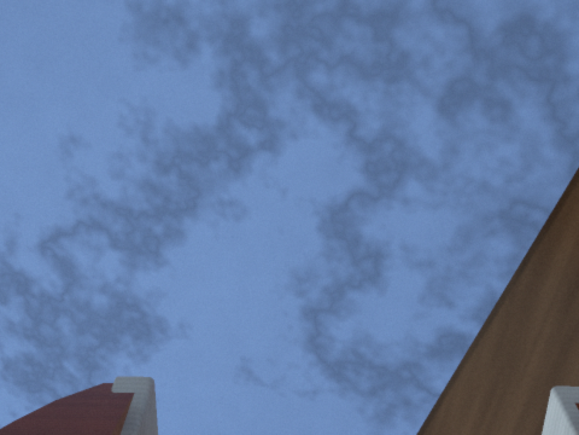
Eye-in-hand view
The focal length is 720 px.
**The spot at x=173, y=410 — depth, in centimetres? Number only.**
19.3

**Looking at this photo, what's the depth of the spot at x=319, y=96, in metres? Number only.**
0.144

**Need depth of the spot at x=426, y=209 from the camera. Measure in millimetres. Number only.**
149

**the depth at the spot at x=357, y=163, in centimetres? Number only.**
14.9

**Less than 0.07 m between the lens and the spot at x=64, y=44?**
nope

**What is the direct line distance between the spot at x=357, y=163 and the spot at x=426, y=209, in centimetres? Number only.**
1.7

